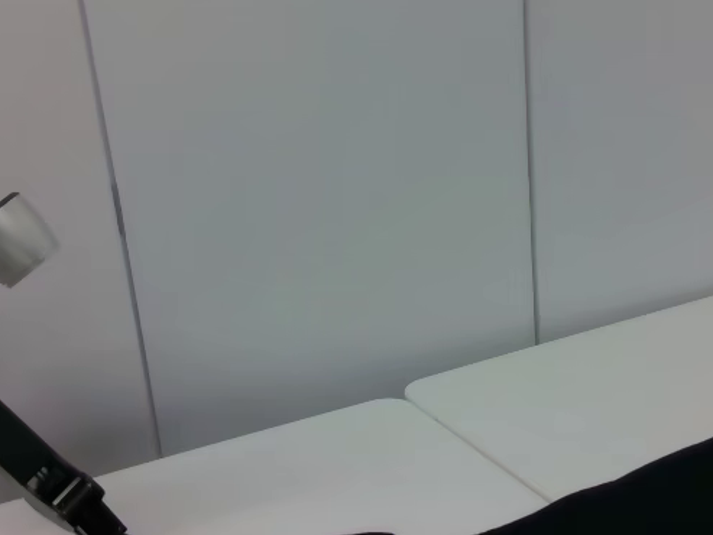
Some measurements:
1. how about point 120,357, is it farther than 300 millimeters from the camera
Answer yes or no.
Yes
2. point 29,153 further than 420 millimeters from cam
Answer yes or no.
Yes
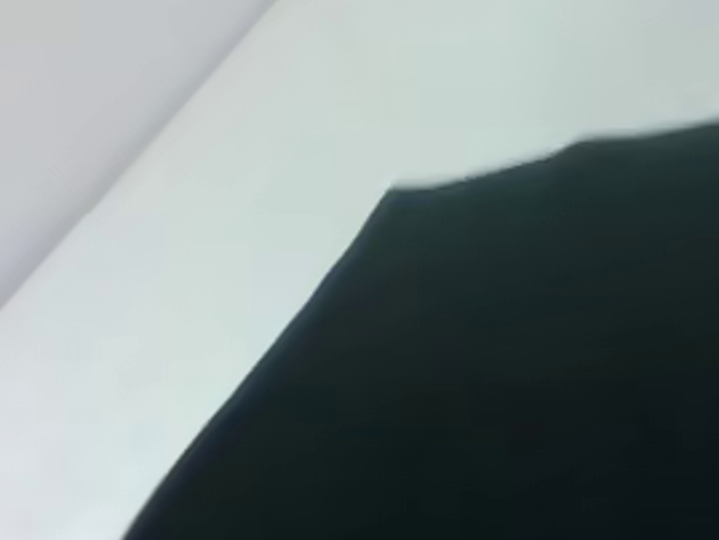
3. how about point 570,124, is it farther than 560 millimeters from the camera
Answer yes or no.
Yes
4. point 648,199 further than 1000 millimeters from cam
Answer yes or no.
No
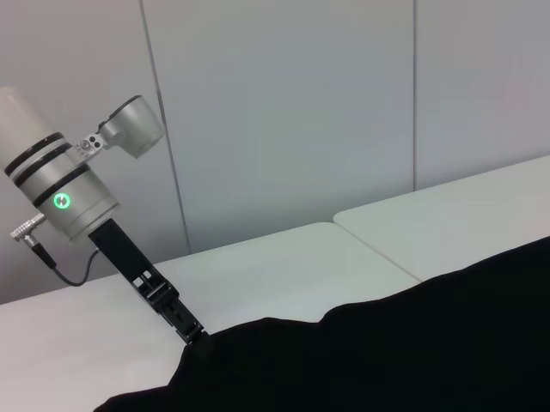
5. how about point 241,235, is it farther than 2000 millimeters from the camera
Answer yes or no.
No
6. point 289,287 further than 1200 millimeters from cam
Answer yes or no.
No
